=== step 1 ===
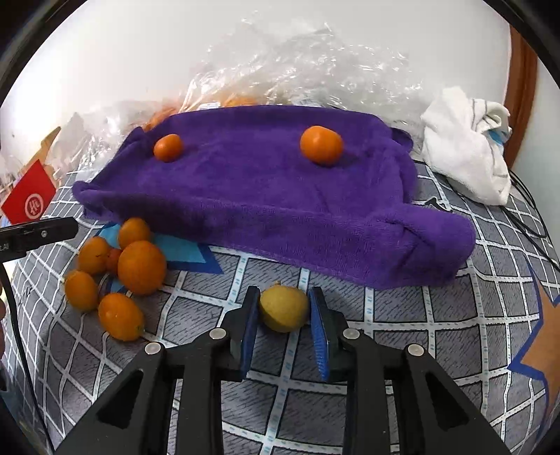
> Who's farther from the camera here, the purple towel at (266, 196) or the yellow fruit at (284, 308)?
the purple towel
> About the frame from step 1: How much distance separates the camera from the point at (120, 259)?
around 12.1 cm
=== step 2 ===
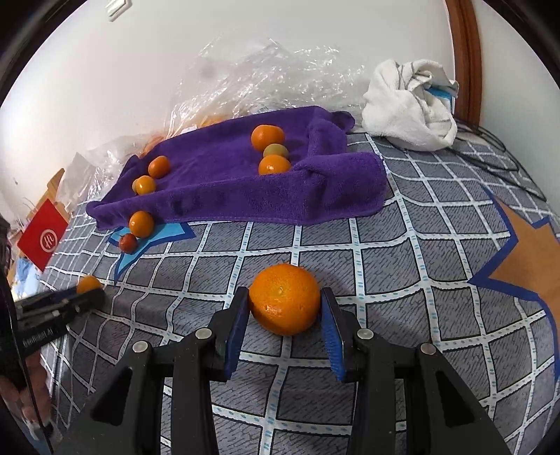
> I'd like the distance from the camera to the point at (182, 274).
around 16.2 cm
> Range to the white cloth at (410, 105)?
around 17.8 cm
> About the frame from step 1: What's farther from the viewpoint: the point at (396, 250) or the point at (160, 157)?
the point at (160, 157)
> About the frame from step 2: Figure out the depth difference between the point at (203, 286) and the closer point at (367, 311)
around 3.8 cm
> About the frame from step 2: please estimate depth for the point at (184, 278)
around 15.9 cm
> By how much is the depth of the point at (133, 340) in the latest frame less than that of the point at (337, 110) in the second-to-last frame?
11.2 cm
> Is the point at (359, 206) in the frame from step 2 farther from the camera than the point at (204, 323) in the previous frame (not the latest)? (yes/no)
yes
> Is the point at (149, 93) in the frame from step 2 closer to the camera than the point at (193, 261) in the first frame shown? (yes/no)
no
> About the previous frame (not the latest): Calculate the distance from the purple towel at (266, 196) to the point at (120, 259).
around 12.8 cm
